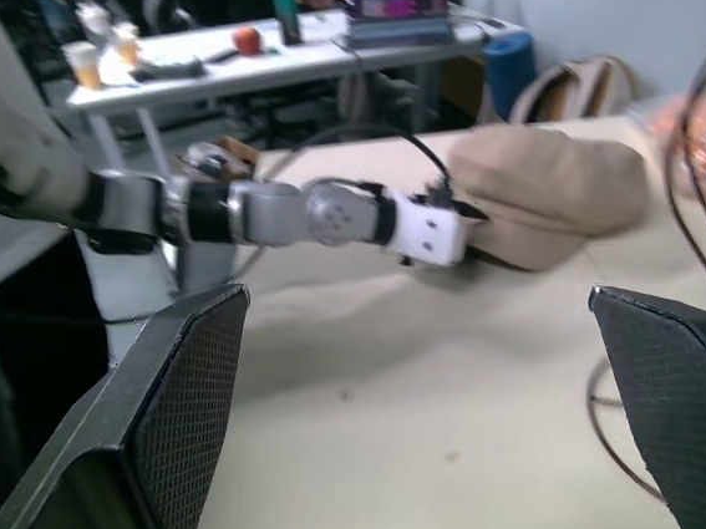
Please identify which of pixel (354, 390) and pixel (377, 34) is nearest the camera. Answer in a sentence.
For pixel (354, 390) versus pixel (377, 34), closer to the camera is pixel (354, 390).
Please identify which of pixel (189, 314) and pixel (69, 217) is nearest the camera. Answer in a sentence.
For pixel (189, 314) versus pixel (69, 217), closer to the camera is pixel (189, 314).
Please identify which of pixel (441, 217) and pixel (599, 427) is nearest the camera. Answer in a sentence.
For pixel (441, 217) versus pixel (599, 427), closer to the camera is pixel (599, 427).
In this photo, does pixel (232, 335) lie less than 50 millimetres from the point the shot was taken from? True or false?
False
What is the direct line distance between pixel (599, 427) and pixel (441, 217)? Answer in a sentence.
The estimated distance from pixel (441, 217) to pixel (599, 427) is 199 millimetres.
